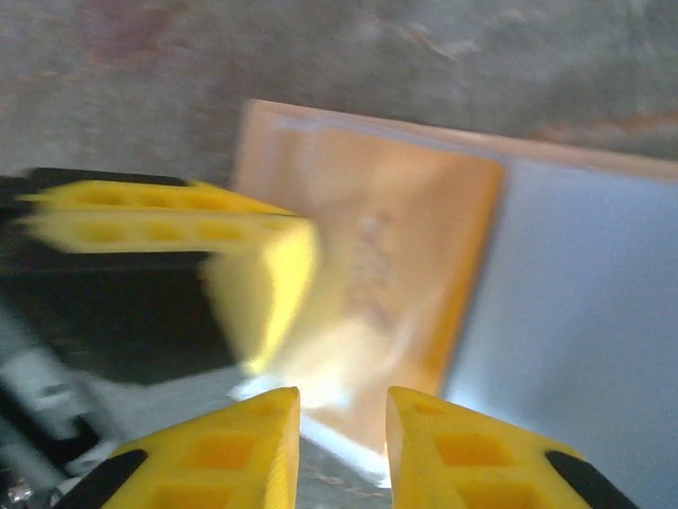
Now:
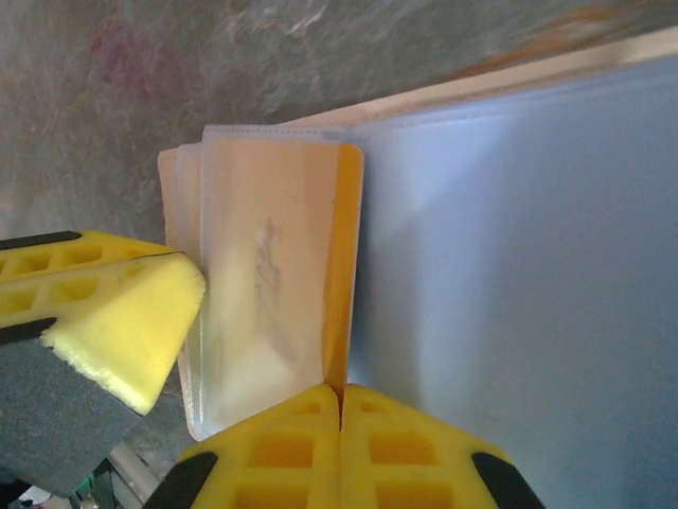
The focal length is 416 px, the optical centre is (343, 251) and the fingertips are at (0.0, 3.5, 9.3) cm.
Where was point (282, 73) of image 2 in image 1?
[421, 84]
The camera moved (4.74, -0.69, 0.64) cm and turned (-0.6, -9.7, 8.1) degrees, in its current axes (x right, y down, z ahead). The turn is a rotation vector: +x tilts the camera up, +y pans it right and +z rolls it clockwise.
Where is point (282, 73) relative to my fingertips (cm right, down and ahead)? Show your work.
Same point in image 1: (421, 84)
Lens distortion: small
Without the rotation = (421, 84) rotated by (0.6, 9.7, -8.1) degrees = (471, 57)
Shift in x = 471 − 282 = 189 px
Pixels from centre = 471 − 343 = 128 px
Depth = (focal length × move right − pixels from centre × move ahead) / shift = (416 × 4.74 − 128 × 0.64) / 189 = (1971.84 − 81.92) / 189 = 1889.92 / 189 = 10.0 cm
Right of the camera = (x − centre x) × depth / focal length = (282 − 343) × 10.0 / 416 = -1.5 cm
Down from the camera = (y − centre y) × depth / focal length = (73 − 251) × 10.0 / 416 = -4.3 cm
Offset = (right, down, depth) − fingertips = (-1.5, -4.3, 10.0) − (0.0, 3.5, 9.3) = (-1.5, -7.8, 0.7) cm
Between the fingers? no
